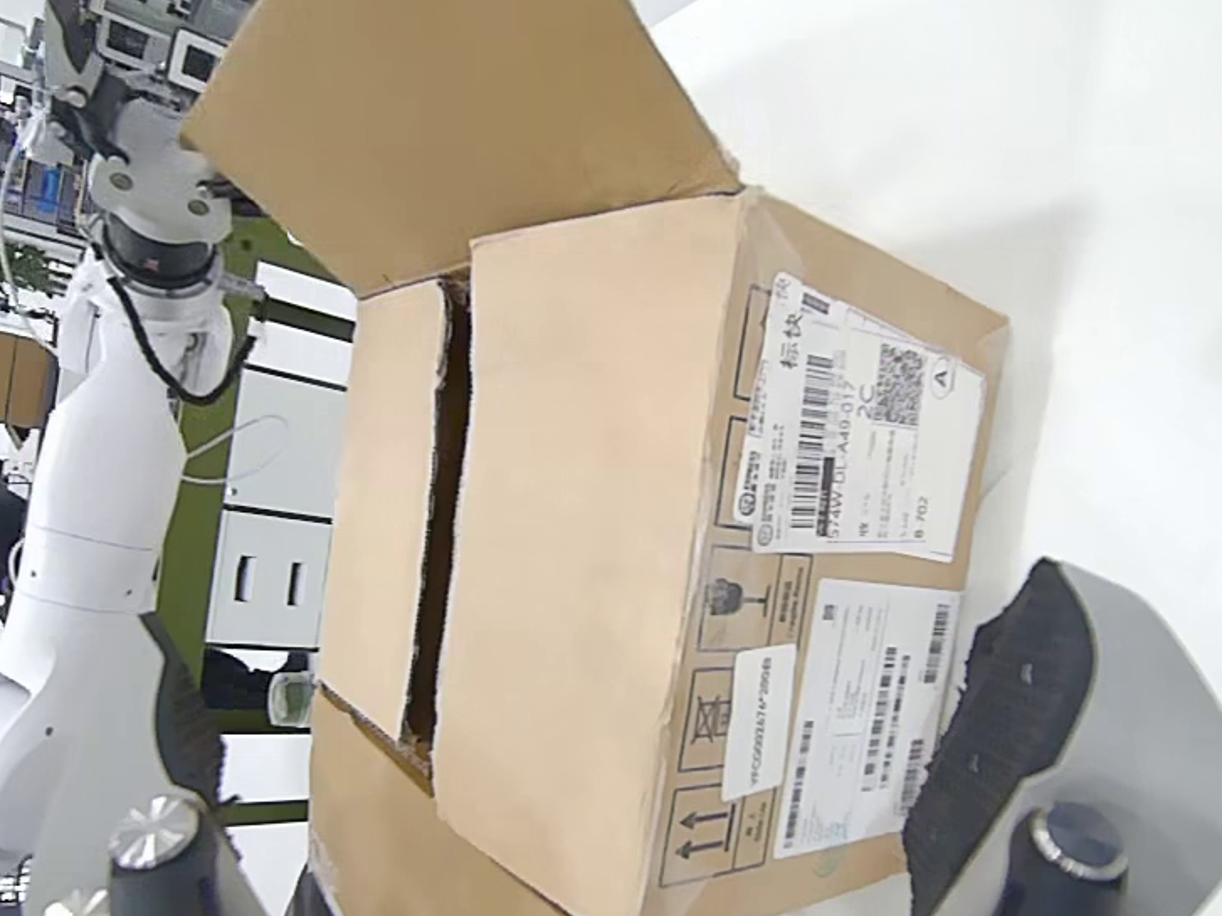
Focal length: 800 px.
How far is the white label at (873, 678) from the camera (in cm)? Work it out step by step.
Physical size: about 9.9 cm
Opposite edges: (845, 842), (890, 586)
Size in pixels = sqrt((890 - 845)^2 + (842 - 586)^2) = 260 px
Depth = focal length * physical size / size in pixels = 800 * 9.9 / 260 = 30.5 cm
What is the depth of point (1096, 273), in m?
0.296
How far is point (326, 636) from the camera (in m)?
0.458
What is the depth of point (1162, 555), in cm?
27.5
